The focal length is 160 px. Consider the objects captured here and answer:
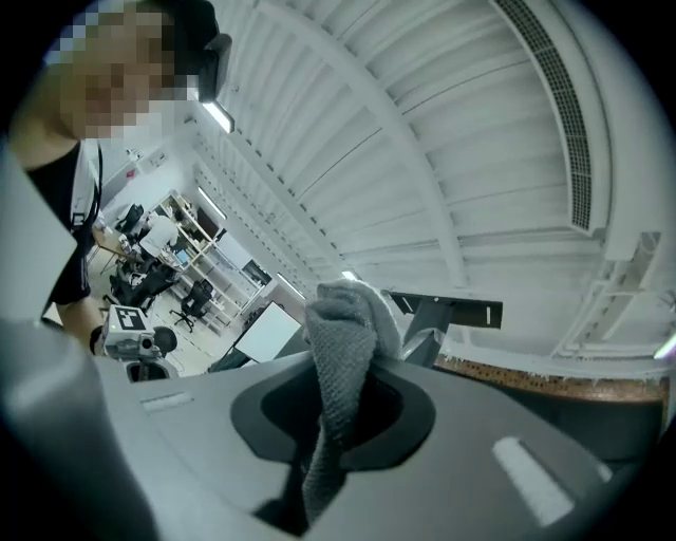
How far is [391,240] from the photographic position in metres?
1.752

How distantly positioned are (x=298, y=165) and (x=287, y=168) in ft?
0.744

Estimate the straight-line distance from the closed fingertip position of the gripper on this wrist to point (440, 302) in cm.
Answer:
28.4

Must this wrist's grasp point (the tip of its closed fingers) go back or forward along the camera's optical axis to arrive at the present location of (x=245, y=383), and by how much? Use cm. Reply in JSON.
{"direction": "back", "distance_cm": 5.1}

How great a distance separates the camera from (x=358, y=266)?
2598 millimetres

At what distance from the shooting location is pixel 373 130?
97.3cm

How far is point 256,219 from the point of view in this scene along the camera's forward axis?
129.80 inches

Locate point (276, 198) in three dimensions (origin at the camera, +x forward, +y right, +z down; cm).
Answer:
(212.4, -90.4, -105.8)

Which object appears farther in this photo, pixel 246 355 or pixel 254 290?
pixel 254 290

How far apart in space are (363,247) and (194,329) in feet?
13.510

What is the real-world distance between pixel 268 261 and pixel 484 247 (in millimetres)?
5097

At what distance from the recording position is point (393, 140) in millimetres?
856

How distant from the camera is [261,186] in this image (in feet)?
7.951

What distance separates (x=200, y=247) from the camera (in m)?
3.593

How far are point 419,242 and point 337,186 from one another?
1.056 metres

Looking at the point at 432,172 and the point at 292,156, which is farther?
the point at 292,156

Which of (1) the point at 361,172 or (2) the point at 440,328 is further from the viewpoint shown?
(1) the point at 361,172

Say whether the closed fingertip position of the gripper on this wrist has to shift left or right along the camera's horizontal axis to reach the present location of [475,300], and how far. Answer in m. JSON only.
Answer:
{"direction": "right", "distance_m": 0.265}

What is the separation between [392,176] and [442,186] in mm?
410

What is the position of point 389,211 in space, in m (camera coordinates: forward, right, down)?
(1.487, 0.502, -0.582)

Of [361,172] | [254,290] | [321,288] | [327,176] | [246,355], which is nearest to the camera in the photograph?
[321,288]

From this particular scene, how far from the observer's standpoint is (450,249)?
1196 mm

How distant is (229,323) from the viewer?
4061mm

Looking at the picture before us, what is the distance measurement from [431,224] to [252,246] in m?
4.818

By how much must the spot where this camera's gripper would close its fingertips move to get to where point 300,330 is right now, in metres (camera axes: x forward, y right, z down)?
(0.621, -0.174, 0.232)

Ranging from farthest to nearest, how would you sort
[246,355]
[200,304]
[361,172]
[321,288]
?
[200,304], [246,355], [361,172], [321,288]

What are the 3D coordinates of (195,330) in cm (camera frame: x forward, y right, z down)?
(286.7, -332.1, 138.9)
